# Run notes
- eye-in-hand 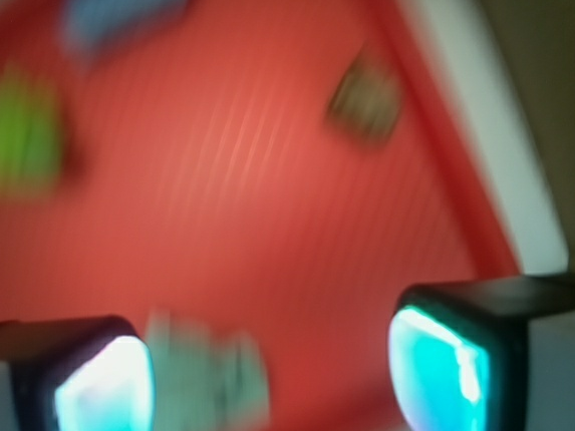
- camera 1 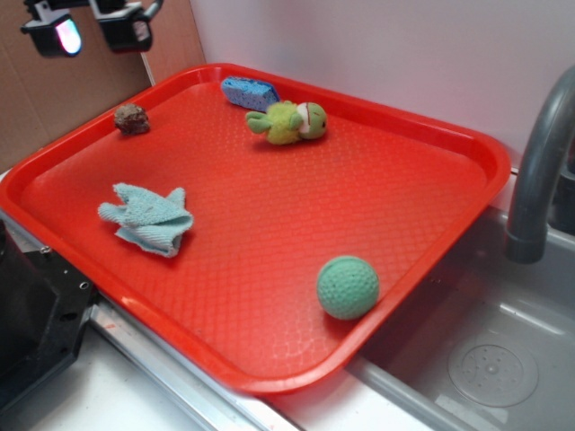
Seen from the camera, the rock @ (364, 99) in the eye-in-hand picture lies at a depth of 17.6 centimetres.
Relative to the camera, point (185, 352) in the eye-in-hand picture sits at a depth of 18.2 centimetres.
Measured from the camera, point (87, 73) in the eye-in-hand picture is 17.8 centimetres away.
